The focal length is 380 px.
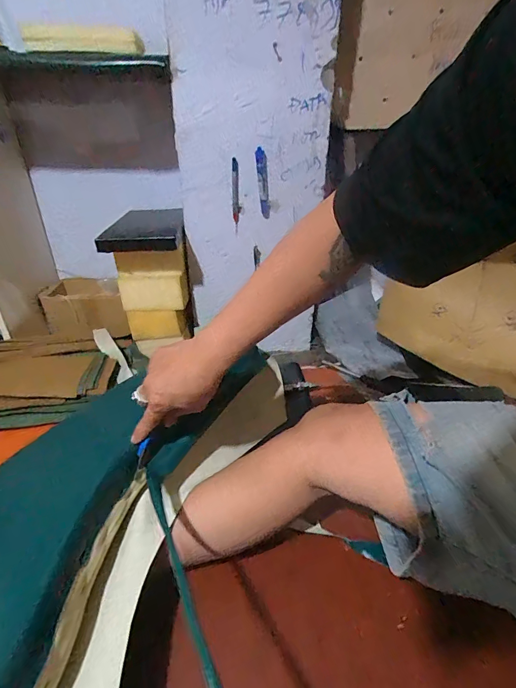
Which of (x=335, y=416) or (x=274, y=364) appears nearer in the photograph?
(x=335, y=416)

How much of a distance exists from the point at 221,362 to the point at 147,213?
68.7 cm

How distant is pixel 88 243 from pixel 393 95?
0.92 metres

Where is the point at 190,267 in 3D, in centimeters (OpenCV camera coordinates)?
(-16.0, -18.1, 89.0)

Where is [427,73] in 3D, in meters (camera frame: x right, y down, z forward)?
(0.376, -0.599, 0.836)

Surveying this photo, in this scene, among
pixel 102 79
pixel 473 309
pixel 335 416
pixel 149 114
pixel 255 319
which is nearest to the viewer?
pixel 255 319

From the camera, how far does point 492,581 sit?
384 millimetres

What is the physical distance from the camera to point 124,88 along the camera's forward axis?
0.91 metres

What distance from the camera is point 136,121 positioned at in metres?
1.07

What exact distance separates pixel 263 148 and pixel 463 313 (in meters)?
0.64

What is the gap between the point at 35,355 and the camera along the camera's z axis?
912 millimetres

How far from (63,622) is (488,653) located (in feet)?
1.82

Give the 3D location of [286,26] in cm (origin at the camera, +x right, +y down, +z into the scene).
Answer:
(5.2, -57.5, 68.3)

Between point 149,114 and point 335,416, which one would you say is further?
point 149,114

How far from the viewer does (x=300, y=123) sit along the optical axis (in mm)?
770

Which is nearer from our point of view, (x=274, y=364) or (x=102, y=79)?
(x=274, y=364)

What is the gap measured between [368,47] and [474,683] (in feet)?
3.62

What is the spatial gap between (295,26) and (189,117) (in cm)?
25.1

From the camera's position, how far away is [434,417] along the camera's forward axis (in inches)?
18.72

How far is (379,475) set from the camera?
1.486ft

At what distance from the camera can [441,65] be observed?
32.91 inches

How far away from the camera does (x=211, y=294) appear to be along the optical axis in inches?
38.03

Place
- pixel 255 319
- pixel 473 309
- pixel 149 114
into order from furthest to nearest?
pixel 149 114
pixel 473 309
pixel 255 319
